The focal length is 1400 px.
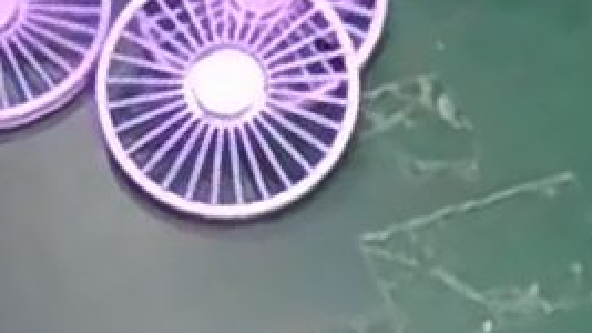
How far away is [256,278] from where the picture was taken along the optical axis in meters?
0.47

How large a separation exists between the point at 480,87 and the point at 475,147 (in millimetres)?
24

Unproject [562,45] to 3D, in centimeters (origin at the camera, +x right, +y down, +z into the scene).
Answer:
(9.4, -4.3, 51.1)

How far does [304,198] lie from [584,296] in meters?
0.10

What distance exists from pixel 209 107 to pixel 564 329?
0.14 meters

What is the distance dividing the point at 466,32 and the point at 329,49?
0.06 metres

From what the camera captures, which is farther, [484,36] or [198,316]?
[484,36]

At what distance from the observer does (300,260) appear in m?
0.47

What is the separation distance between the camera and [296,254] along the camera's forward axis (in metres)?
0.47

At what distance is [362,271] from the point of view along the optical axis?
0.47m

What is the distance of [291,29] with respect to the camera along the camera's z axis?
1.564ft

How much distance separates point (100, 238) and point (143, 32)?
0.07 metres

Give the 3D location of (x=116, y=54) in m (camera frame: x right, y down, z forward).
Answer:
(-0.061, -0.038, 0.474)

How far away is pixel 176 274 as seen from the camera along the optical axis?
0.47 m

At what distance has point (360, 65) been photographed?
0.49 m

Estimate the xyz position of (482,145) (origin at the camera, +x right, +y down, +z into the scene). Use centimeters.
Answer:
(6.4, -0.7, 49.3)

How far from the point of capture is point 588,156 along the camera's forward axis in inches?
19.27

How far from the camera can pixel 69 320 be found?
457mm

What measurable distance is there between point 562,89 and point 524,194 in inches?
1.71
